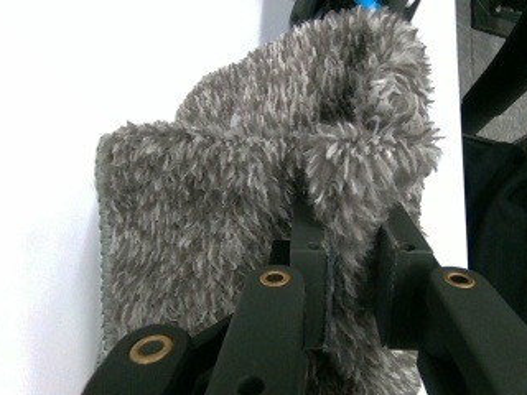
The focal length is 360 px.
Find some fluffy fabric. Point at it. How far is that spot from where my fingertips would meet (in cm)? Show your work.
Where the fingertips would meet: at (343, 221), depth ≈ 11.4 cm
Fluffy fabric: at (308, 112), depth ≈ 11.9 cm
Forward = object depth - fingertip depth = 11.9 - 11.4 = 0.5 cm
Right of the fingertips ≈ -1.1 cm
Down from the fingertips ≈ -3.6 cm
Straight-line distance = √(forward² + right² + down²) = √(0.5² + (-1.1)² + (-3.6)²) = 3.8 cm
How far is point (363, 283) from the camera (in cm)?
9.4
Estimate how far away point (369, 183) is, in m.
0.09
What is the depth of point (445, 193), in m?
0.20
